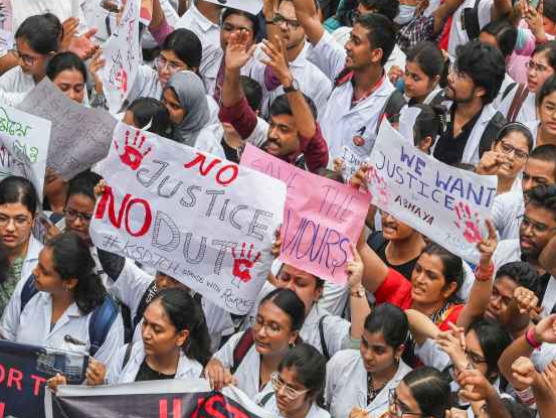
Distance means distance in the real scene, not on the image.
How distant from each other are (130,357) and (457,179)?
1.91 m

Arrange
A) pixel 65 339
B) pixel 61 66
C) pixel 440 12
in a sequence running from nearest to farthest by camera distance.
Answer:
1. pixel 65 339
2. pixel 61 66
3. pixel 440 12

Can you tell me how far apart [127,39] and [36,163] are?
149cm

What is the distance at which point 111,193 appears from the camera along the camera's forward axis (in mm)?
7188

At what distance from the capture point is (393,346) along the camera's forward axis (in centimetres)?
643

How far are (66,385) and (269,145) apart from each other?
2.60 meters

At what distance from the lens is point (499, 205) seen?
26.2 feet

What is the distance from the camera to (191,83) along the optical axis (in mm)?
8727

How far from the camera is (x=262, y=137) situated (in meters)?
8.81

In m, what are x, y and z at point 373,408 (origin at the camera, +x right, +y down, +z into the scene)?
(0.44, 0.93, 6.41)

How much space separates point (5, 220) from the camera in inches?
282

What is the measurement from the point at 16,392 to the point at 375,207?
111 inches

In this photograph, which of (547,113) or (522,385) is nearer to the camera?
(522,385)

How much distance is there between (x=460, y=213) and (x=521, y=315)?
23.6 inches

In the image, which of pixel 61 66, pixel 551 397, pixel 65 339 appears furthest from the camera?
pixel 61 66

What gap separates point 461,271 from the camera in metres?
7.17

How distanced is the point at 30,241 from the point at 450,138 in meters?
2.88

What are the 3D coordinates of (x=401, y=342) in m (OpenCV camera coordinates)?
(0.58, 0.63, 6.47)

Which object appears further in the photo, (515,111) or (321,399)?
(515,111)

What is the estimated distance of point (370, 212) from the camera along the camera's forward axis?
27.3 ft

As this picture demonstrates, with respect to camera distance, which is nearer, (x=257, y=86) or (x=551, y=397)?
(x=551, y=397)

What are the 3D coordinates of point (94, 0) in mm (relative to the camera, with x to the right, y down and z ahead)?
(-1382, -1563, 10368)

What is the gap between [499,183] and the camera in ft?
26.8
